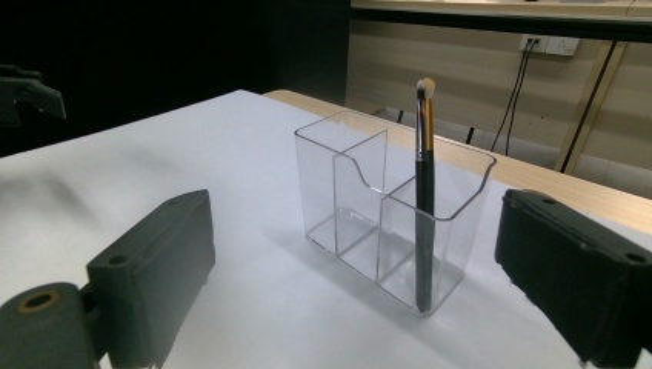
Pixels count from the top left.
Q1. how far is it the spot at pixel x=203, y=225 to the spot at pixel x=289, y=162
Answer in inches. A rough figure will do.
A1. 13

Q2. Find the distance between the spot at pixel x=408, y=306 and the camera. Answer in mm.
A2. 232

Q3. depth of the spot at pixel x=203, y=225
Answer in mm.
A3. 78

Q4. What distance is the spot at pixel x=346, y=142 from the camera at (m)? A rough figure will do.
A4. 0.28

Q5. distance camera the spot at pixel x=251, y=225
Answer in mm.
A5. 316

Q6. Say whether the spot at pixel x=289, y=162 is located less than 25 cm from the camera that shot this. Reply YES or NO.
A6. NO

